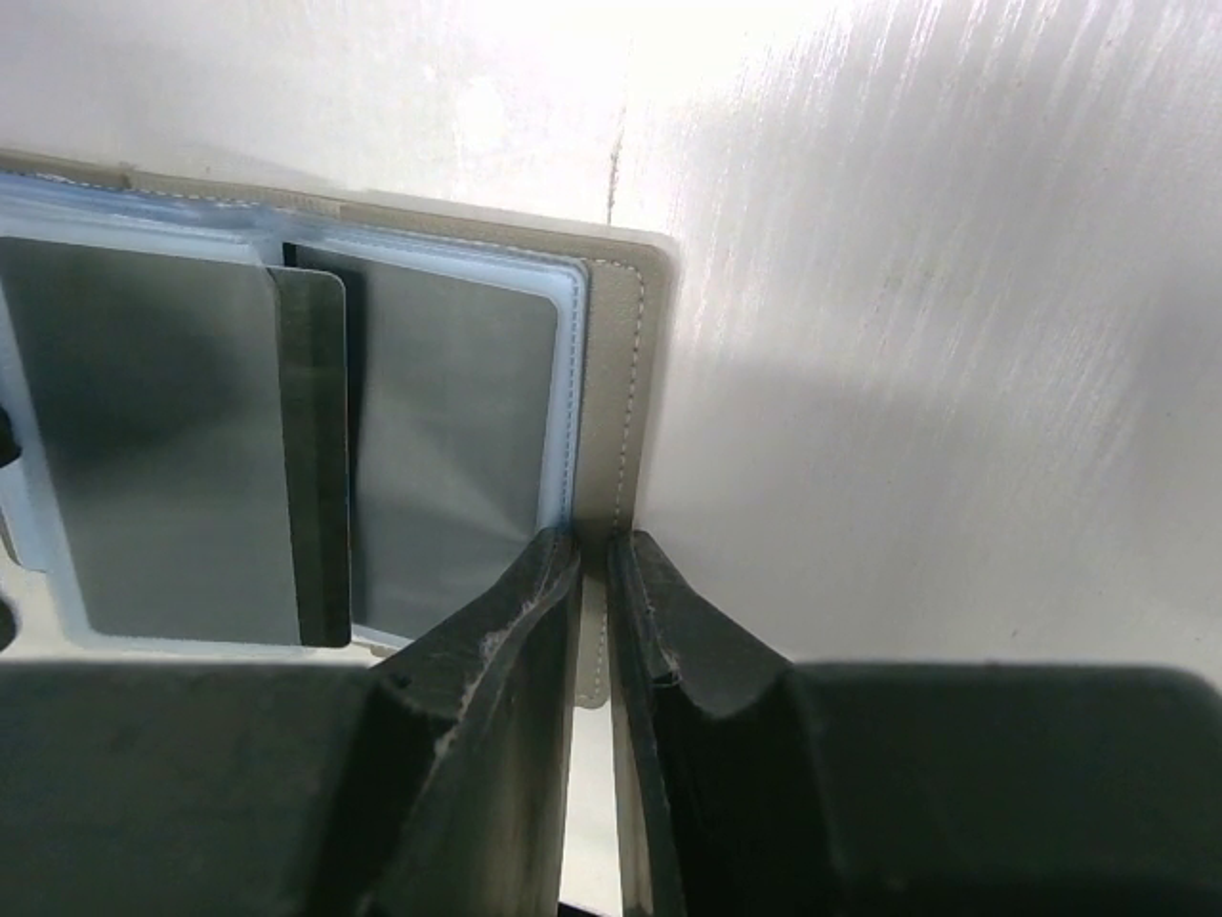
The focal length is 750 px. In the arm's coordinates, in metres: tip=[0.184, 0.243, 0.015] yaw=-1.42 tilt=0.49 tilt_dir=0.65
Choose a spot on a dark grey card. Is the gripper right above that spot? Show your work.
Dark grey card: at (184, 377)
Going straight down, the gripper lands at: (593, 546)
Offset right in the image ≈ -0.075 m
Offset up in the image ≈ 0.034 m
Image right, in the arm's axes = (cos(yaw), sin(yaw)) = (cos(-1.42), sin(-1.42)) = (0.150, -0.989)
Image up, in the arm's axes = (-sin(yaw), cos(yaw)) = (0.989, 0.150)
Move = offset right × image right + offset up × image up = -0.075 × (0.150, -0.989) + 0.034 × (0.989, 0.150) = (0.022, 0.079) m
Goal = tip + move = (0.184, 0.243) + (0.022, 0.079) = (0.206, 0.322) m
Length of the move = √(0.022² + 0.079²) = 0.082 m
Lined up (within 0.02 m)? 0.082 ≥ 0.02, so no
